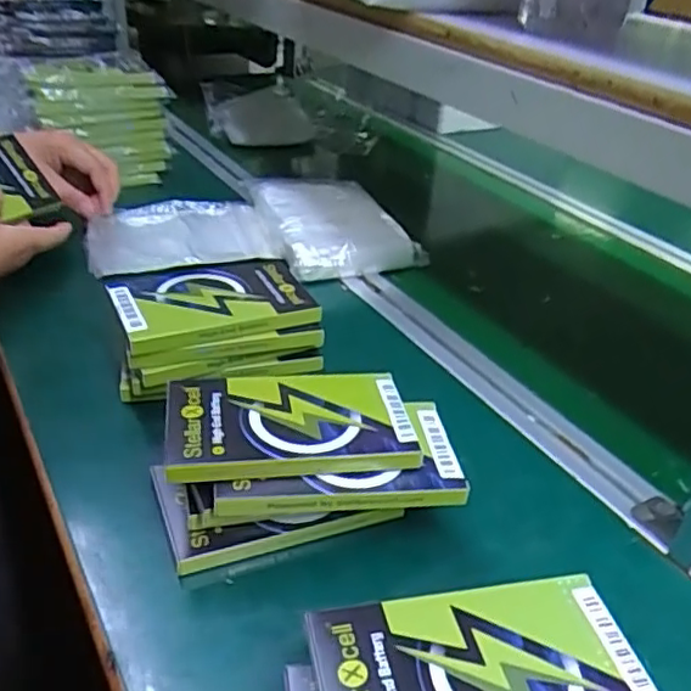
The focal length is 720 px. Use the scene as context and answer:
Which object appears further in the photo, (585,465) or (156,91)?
(156,91)

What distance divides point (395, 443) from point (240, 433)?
83 mm

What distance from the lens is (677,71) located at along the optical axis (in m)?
0.594

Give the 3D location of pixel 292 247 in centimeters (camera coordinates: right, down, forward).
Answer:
(-4.8, -8.9, 65.1)

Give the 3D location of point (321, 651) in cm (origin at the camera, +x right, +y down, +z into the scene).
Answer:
(-1.0, 12.7, 29.9)

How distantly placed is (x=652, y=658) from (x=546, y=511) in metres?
0.105

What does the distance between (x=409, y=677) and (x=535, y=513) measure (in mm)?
183

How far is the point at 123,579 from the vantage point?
397 millimetres

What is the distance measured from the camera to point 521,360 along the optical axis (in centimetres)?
62.5

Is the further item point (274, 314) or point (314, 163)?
point (314, 163)

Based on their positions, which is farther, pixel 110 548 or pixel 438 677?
pixel 110 548

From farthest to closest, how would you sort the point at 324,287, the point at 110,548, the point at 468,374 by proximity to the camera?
the point at 324,287
the point at 468,374
the point at 110,548

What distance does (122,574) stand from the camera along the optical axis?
400 mm

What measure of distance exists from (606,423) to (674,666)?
0.725 feet

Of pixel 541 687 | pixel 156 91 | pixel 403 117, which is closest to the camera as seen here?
pixel 541 687

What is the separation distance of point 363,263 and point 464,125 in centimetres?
48.8

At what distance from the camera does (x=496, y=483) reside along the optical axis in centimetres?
46.6

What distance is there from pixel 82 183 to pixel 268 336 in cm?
29.3

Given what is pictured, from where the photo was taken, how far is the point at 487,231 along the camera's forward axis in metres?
1.173

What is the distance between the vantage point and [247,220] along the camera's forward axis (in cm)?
73.5

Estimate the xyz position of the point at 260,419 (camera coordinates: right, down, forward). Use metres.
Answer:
(-0.046, 0.040, 0.392)

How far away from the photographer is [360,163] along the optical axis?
3.393 feet

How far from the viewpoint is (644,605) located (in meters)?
0.388
